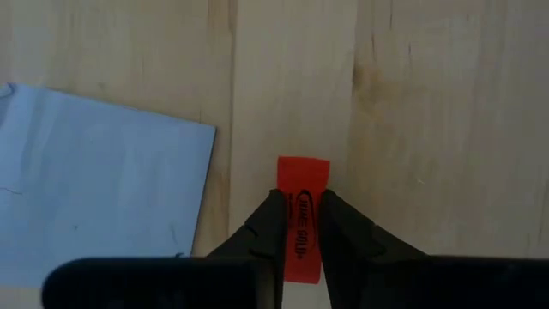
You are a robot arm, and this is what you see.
the surface at (490, 118) camera range ... 4.5 in.
estimated depth of the surface at (485, 93) ... 4.4 in.
the surface at (280, 64)–the surface at (490, 118) distance ... 3.5 in.
estimated depth of the surface at (346, 203) ... 3.6 in.
the surface at (69, 142) range from camera ... 4.2 in.
